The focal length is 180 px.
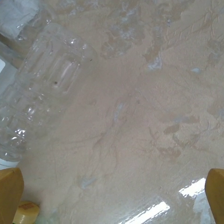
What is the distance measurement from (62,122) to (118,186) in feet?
0.333

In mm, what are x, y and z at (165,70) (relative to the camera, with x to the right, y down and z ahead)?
(63, -48, 215)

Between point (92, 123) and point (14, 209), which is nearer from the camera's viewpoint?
point (14, 209)

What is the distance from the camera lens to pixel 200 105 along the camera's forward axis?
209mm

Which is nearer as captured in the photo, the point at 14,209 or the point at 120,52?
the point at 14,209

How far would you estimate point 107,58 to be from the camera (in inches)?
8.74

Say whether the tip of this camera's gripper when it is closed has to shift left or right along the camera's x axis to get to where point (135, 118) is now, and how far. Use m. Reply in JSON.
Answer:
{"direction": "right", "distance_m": 0.027}

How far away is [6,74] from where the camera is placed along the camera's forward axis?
7.72 inches

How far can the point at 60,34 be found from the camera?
16.9 cm

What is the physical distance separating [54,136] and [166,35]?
0.181 metres

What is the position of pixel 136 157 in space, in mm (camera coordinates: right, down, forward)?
(28, 53, 214)

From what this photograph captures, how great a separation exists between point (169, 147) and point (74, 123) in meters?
0.116

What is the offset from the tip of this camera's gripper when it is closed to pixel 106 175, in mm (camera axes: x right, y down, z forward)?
(-8, 41, 122)

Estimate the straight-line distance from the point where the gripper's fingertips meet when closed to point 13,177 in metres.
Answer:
0.048

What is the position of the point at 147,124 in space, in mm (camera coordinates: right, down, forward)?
(41, 15, 214)

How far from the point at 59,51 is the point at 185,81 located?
142 millimetres

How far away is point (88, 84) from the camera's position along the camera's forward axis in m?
0.223

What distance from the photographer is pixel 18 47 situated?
212 millimetres

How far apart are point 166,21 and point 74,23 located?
11.2 cm

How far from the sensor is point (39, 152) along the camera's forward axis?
0.739ft

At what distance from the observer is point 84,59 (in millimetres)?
175

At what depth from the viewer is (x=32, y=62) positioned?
168 mm

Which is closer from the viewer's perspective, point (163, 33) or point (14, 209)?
point (14, 209)

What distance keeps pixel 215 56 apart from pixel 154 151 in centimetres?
13.1

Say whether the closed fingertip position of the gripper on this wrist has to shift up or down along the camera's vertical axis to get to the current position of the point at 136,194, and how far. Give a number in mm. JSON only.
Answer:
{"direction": "down", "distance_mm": 63}
